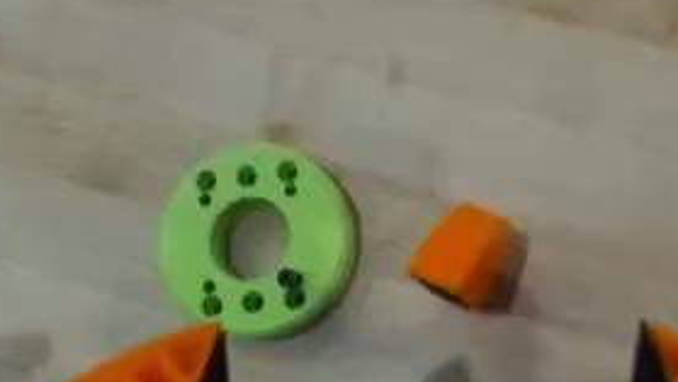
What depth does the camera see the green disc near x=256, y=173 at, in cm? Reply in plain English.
In this image, the depth of the green disc near x=256, y=173 is roughly 41.1 cm.
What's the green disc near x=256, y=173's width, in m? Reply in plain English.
The physical width of the green disc near x=256, y=173 comes out to 0.091 m.
